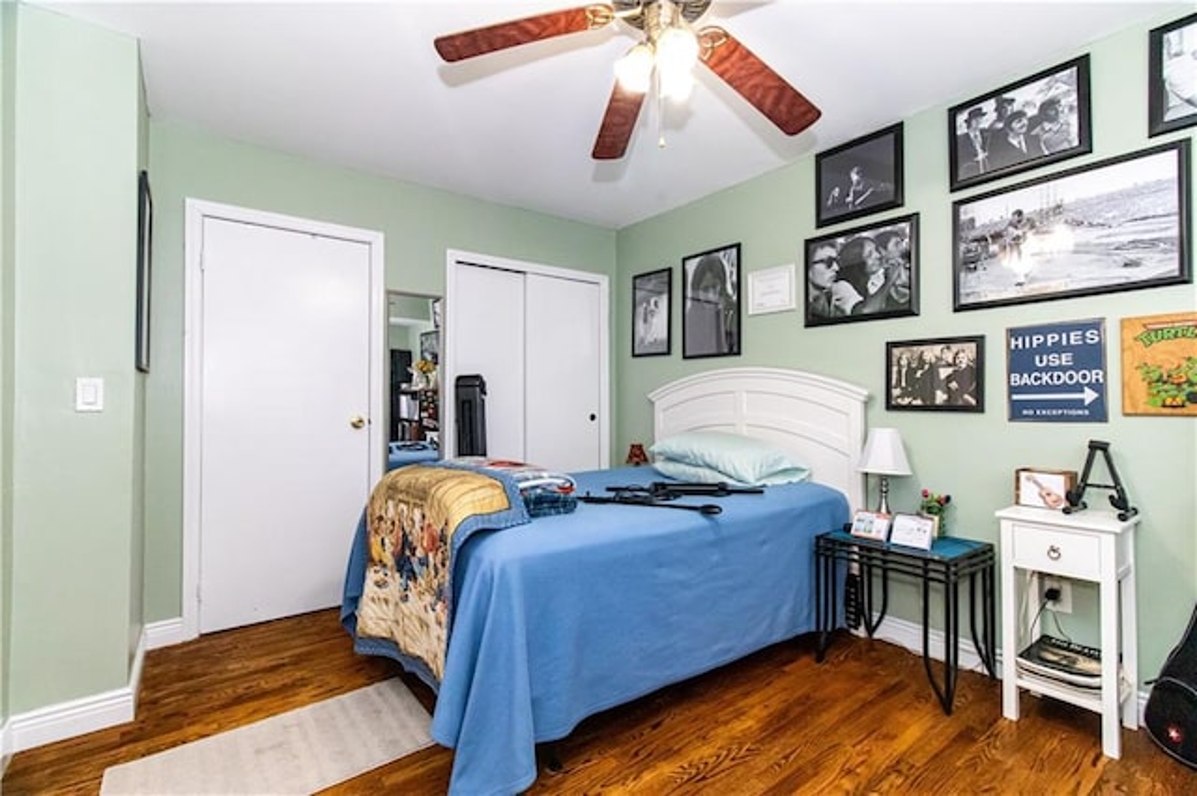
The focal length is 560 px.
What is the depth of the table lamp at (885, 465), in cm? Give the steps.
Edge pixels: (868, 430), (891, 511)
True size: about 37.2 cm
Apparent size = sqrt((891 - 868)^2 + (511 - 430)^2) = 84 px
Distance = focal length * true size / apparent size = 560 * 37.2 / 84 = 248.0 cm
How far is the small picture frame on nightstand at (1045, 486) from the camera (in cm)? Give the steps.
Edge pixels: (1014, 480), (1075, 486)
True size: about 22.7 cm
Apparent size = sqrt((1075 - 1014)^2 + (486 - 480)^2) = 61 px
Distance = focal length * true size / apparent size = 560 * 22.7 / 61 = 208.4 cm
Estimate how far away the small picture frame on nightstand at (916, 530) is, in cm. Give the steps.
Edge pixels: (891, 527), (937, 534)
True size: about 19.0 cm
Apparent size = sqrt((937 - 891)^2 + (534 - 527)^2) = 47 px
Distance = focal length * true size / apparent size = 560 * 19.0 / 47 = 226.4 cm
